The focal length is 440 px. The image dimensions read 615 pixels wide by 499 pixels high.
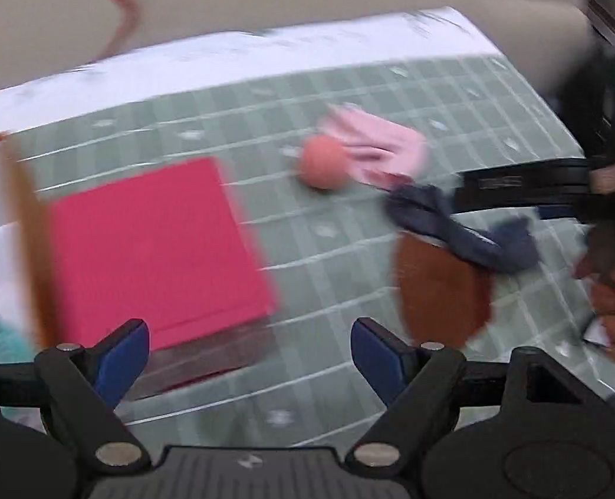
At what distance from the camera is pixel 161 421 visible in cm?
31.7

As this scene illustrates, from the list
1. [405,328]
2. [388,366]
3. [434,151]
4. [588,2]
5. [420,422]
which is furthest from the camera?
[588,2]

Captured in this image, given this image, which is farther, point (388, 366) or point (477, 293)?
point (477, 293)

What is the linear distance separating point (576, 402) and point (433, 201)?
0.378m

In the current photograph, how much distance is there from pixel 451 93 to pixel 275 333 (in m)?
0.401

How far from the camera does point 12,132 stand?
427 mm

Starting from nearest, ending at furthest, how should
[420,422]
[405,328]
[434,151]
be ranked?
1. [420,422]
2. [405,328]
3. [434,151]

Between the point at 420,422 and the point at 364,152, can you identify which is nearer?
the point at 420,422

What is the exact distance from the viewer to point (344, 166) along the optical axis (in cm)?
41.8

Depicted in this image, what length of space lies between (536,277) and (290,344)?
0.273 meters

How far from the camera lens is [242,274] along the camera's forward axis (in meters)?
0.256

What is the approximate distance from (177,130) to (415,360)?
41.7cm

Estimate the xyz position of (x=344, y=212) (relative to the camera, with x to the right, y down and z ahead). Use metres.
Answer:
(0.036, -0.036, 0.433)

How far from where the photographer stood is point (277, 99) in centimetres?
49.5

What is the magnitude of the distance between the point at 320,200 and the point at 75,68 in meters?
0.390

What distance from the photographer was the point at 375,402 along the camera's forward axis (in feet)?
1.147

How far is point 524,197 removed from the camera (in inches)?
9.24

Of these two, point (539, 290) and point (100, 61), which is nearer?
point (539, 290)

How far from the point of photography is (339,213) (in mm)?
431

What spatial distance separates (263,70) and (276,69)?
18mm

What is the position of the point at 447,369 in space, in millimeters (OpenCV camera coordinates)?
(32, 27, 92)

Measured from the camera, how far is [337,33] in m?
0.581

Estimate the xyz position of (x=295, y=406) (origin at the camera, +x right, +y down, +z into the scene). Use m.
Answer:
(-0.008, 0.127, 0.340)
